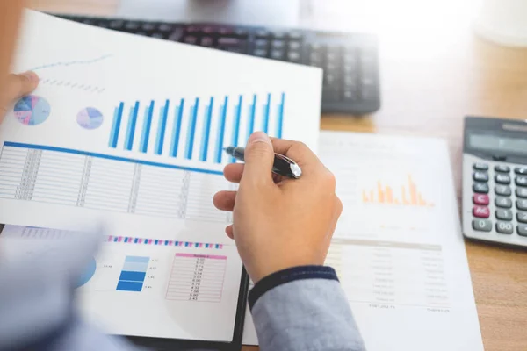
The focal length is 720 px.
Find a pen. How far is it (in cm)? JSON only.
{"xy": [277, 166], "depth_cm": 69.1}
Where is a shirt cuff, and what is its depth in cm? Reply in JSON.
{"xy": [289, 278], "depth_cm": 62.9}
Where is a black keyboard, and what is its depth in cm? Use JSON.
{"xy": [286, 46], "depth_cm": 90.8}
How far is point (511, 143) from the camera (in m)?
0.833
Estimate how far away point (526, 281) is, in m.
0.759
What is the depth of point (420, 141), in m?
0.862
